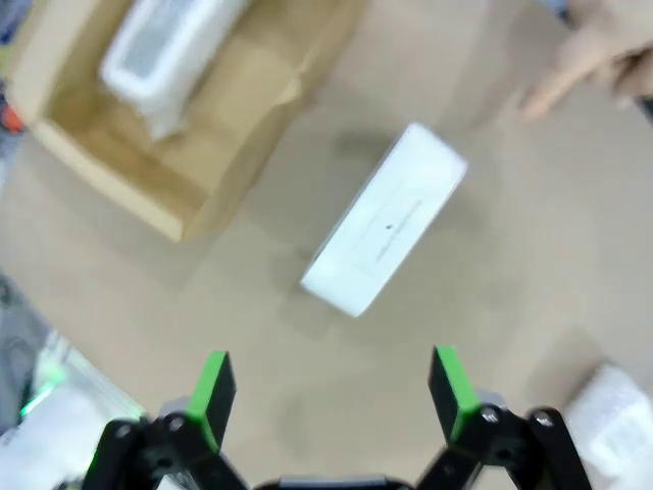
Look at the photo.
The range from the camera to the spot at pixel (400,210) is 235 millimeters.
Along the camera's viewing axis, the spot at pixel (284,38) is 289 millimeters out.
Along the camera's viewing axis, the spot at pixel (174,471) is 88 millimeters out.
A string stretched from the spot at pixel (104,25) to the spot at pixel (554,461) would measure 388 millimeters.
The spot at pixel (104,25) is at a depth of 236 millimeters.
